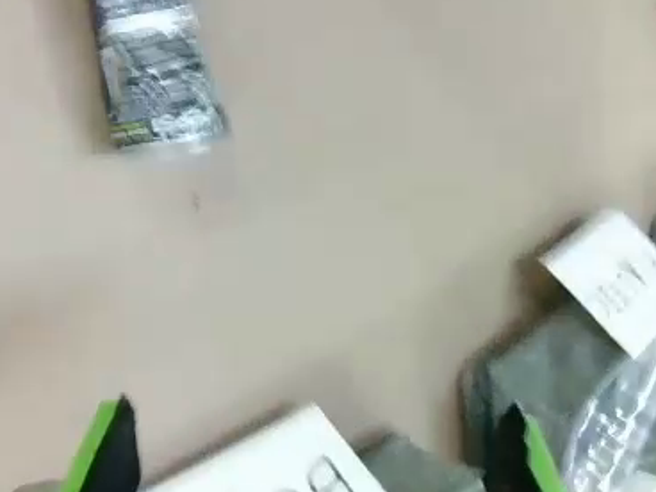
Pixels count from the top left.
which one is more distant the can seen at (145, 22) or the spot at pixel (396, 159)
spot at pixel (396, 159)

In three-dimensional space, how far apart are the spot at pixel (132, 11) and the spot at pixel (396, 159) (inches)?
8

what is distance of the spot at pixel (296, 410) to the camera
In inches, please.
15

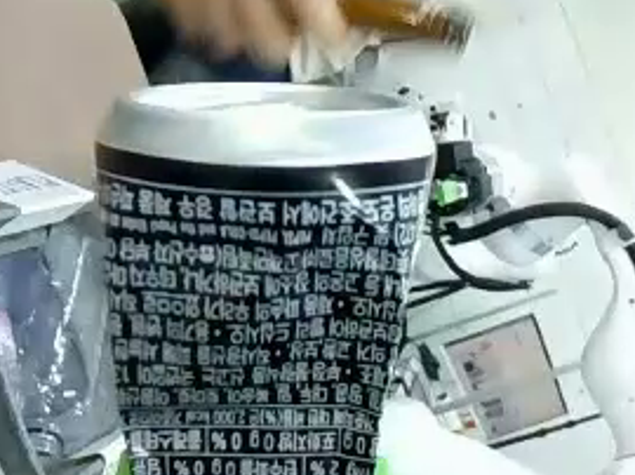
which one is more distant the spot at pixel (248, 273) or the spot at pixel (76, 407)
spot at pixel (76, 407)

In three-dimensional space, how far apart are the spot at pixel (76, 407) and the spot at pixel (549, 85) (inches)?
119

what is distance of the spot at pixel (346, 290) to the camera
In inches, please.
4

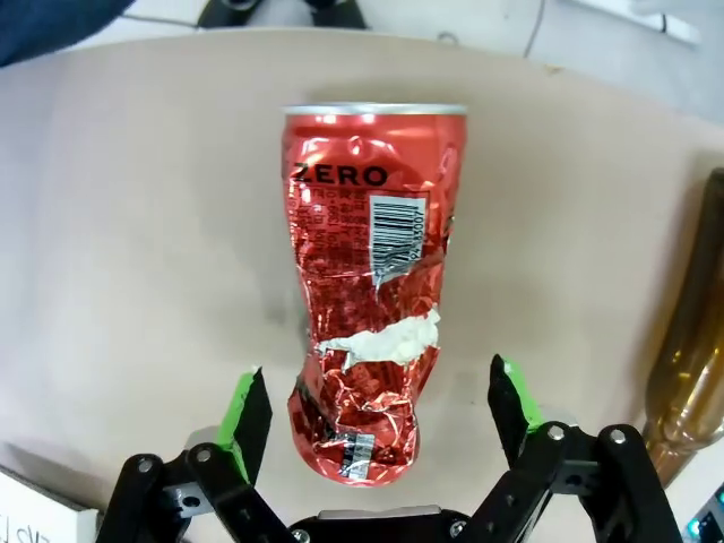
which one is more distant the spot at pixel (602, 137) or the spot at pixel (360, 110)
spot at pixel (602, 137)

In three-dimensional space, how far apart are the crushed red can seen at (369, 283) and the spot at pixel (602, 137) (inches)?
4

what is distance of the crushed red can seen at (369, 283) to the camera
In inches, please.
4

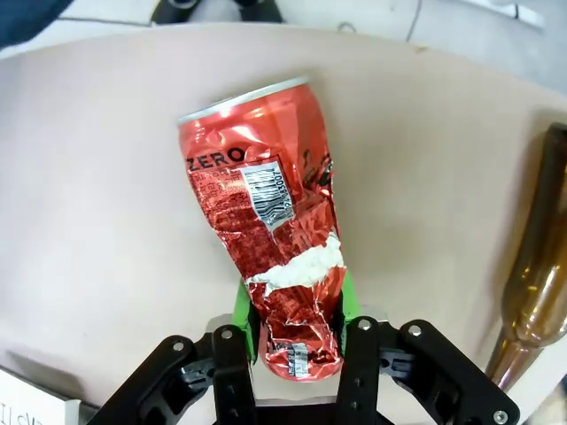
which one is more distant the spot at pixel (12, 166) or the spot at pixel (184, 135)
spot at pixel (12, 166)

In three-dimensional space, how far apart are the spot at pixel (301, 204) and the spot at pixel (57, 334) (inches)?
10

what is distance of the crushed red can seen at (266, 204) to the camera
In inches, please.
4

